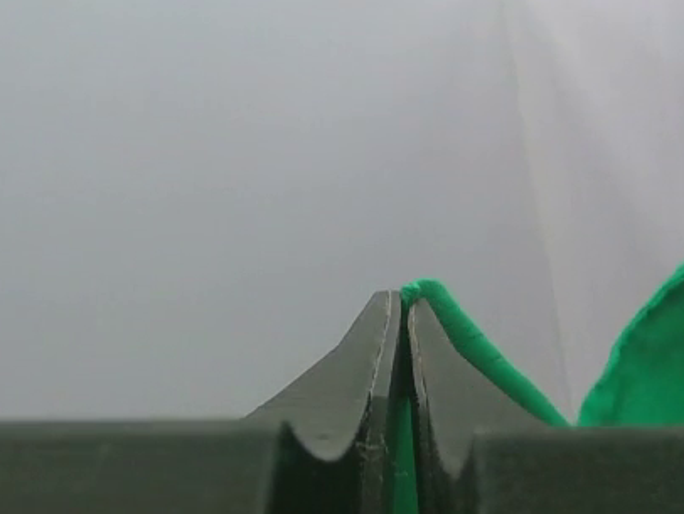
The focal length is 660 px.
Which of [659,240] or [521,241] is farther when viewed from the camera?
[521,241]

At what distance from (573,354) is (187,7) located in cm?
77.7

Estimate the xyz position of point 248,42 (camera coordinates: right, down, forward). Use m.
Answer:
(-0.117, -0.270, 0.837)

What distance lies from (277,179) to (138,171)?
16.7 cm

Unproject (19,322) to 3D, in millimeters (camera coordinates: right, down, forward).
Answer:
(-353, 71, 763)

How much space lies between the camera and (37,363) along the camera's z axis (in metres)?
0.772

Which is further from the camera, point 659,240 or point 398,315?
point 659,240

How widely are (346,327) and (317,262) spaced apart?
0.100 m

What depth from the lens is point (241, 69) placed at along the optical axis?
2.744 ft

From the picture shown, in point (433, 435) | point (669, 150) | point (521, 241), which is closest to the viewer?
point (433, 435)

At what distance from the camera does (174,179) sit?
2.672 ft

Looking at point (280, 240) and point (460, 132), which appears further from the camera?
point (460, 132)

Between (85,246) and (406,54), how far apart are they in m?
0.493

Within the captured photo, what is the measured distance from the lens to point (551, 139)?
974 mm

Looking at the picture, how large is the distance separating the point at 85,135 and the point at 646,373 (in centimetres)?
71.9

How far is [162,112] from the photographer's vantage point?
805 mm

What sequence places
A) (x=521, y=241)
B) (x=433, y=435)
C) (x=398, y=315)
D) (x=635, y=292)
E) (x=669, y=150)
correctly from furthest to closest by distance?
(x=521, y=241) > (x=635, y=292) > (x=669, y=150) > (x=398, y=315) > (x=433, y=435)

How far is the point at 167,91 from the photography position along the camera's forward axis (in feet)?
2.641

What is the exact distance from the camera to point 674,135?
0.813 m

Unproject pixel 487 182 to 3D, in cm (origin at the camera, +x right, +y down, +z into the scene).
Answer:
(22.3, -11.4, 99.2)

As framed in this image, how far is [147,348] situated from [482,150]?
0.546 meters

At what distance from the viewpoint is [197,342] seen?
837mm

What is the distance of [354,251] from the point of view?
35.82 inches
